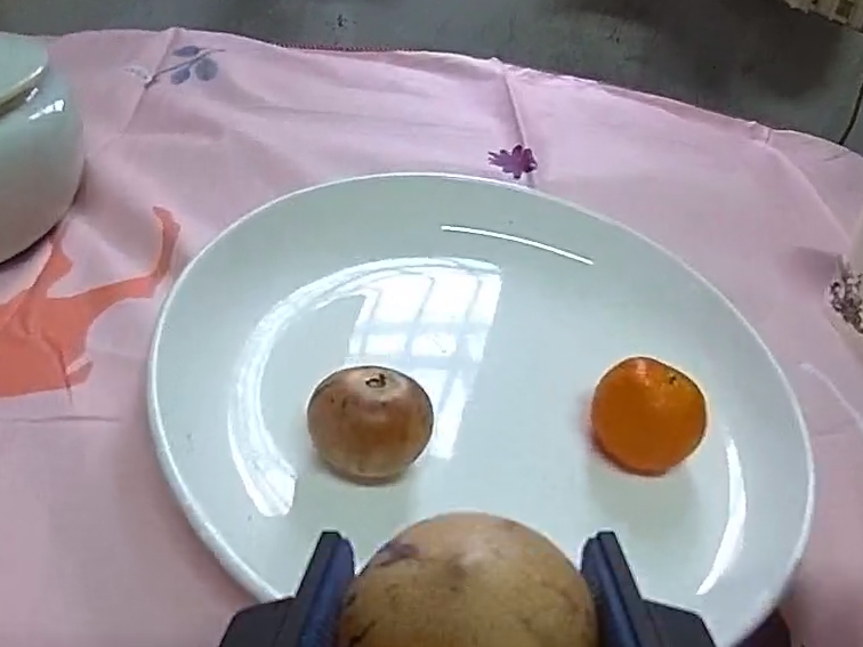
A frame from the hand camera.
A vertical line sweeps across the photo from left to right. Which does it reach last, the brown fruit at [369, 422] or the orange at [648, 413]?
Answer: The orange.
Which horizontal direction in the camera image points from the round tan fruit at [468, 636] toward the orange at [648, 413]: left or right?
Answer: Right.
Suppose scene points in front of the lens get negative z values. Which object's z is the minimum of the two, the brown fruit at [369, 422] or the round tan fruit at [468, 636]?
Answer: The brown fruit.
